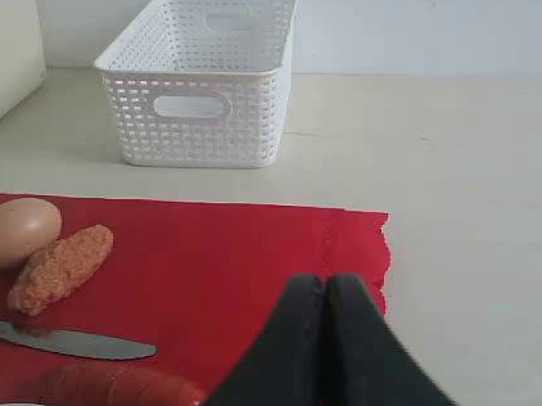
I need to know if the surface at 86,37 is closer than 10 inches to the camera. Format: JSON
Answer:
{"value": false}
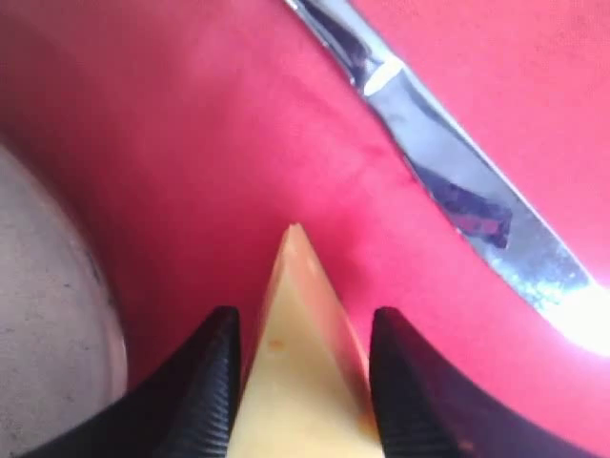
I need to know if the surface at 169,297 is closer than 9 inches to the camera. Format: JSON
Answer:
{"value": true}
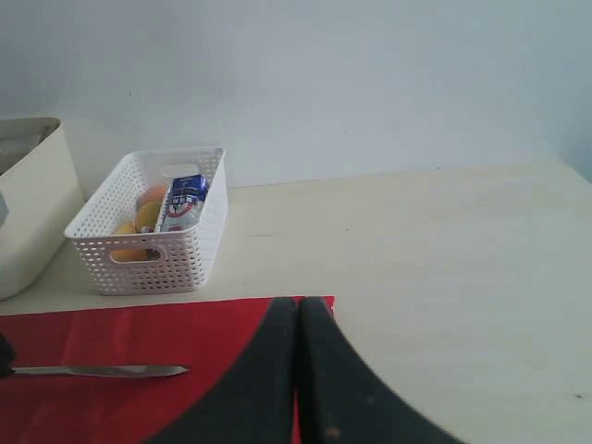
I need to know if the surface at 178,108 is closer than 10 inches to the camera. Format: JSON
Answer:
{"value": false}
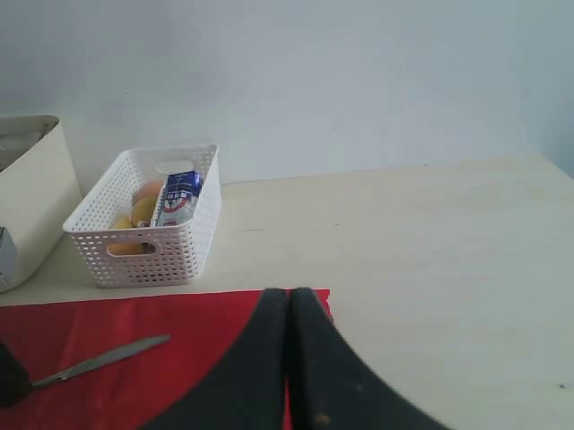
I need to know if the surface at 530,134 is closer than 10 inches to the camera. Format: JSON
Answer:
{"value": false}
